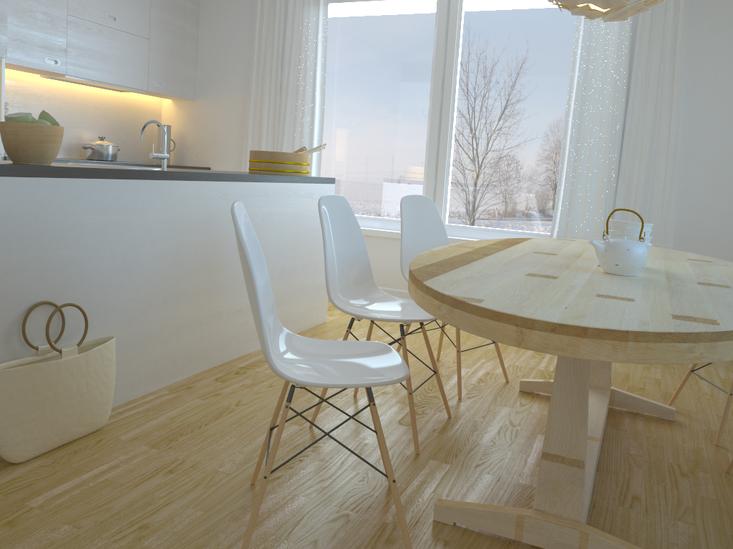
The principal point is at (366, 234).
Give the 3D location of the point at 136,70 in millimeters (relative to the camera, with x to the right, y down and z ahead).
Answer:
(-1852, -1323, 5097)

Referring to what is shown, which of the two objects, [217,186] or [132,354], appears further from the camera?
[217,186]

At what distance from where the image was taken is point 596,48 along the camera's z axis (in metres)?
4.28

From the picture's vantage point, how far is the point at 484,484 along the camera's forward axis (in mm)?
2092

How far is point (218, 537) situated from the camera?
66.9 inches

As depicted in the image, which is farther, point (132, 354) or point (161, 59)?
point (161, 59)

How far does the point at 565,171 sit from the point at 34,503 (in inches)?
146

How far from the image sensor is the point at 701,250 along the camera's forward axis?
4.17m

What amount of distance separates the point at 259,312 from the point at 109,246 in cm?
115

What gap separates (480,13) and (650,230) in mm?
3014

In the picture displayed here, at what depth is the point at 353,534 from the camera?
5.75 feet

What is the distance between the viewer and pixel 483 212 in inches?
191

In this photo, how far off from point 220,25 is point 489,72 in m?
2.46

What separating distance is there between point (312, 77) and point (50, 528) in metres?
4.13

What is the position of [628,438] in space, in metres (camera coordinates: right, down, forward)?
(1.06, 0.82, 2.56)

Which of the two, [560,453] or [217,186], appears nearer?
[560,453]

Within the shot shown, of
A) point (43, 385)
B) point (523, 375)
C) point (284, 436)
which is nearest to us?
point (43, 385)

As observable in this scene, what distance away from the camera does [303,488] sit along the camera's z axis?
6.52 ft

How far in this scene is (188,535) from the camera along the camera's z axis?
1.70 metres

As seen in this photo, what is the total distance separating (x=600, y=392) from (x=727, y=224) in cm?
199

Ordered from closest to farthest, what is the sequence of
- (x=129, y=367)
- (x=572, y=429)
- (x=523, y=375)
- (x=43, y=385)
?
(x=572, y=429) < (x=43, y=385) < (x=129, y=367) < (x=523, y=375)

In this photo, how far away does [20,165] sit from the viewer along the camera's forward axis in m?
2.05

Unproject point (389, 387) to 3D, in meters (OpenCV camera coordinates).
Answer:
(0.11, 0.72, 2.97)
